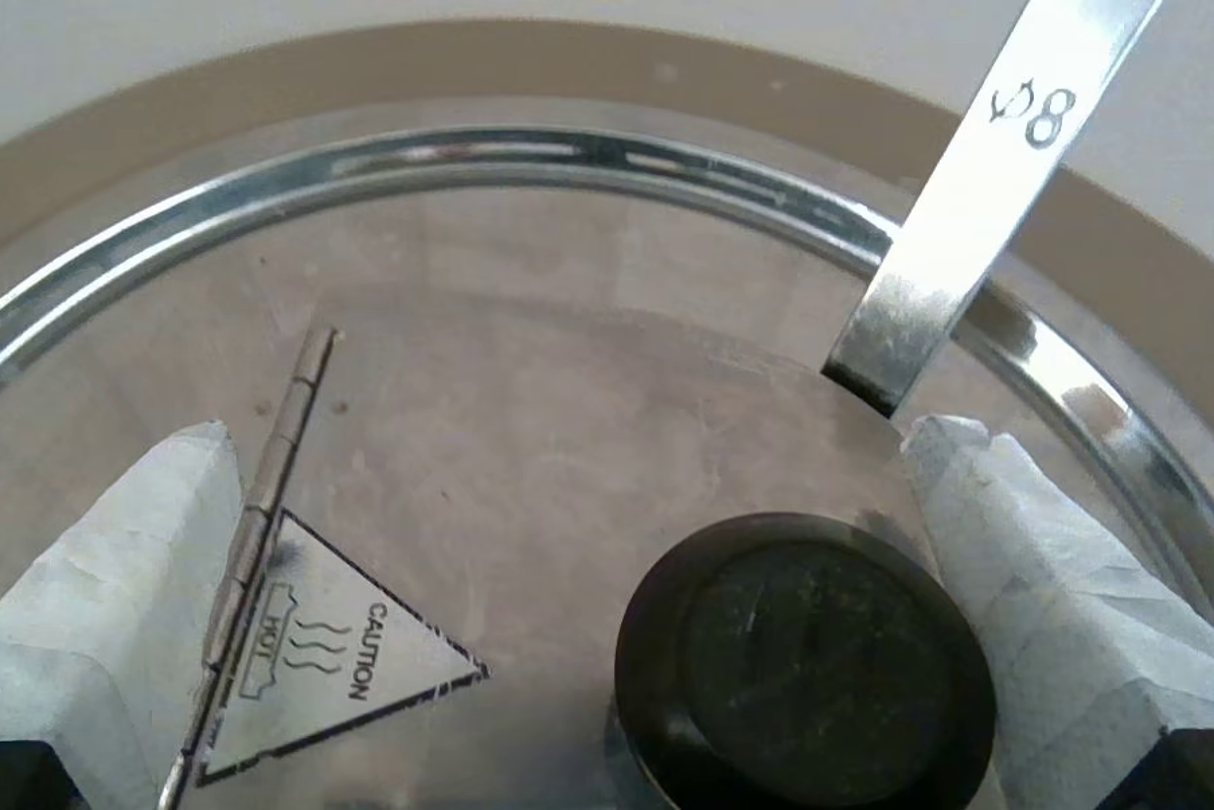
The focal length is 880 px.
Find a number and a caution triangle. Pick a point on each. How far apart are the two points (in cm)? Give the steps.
Number: at (1049, 119), depth ≈ 12.4 cm
Caution triangle: at (350, 661), depth ≈ 13.4 cm
Difference across the image ≈ 12.9 cm
Depth difference = 13.4 − 12.4 = 1.0 cm
Total distance = √(difference across the image² + depth difference²) = √(12.9² + 1.0²) = 12.9 cm
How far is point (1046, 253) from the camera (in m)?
0.177
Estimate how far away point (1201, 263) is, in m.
0.175
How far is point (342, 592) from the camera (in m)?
0.139
